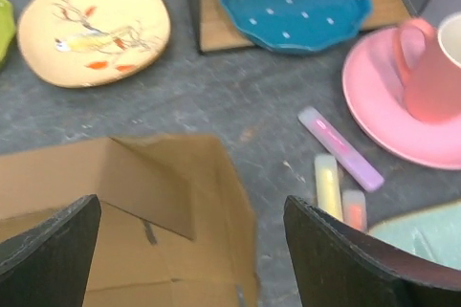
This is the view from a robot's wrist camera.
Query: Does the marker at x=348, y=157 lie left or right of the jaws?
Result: Right.
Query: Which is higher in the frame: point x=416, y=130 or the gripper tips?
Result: Point x=416, y=130.
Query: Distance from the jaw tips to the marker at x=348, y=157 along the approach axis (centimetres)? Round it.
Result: 18 centimetres.
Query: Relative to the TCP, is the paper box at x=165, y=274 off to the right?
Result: No.
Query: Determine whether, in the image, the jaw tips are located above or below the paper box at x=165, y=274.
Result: Above.
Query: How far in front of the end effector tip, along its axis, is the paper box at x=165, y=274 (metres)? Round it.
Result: 0.06 metres.
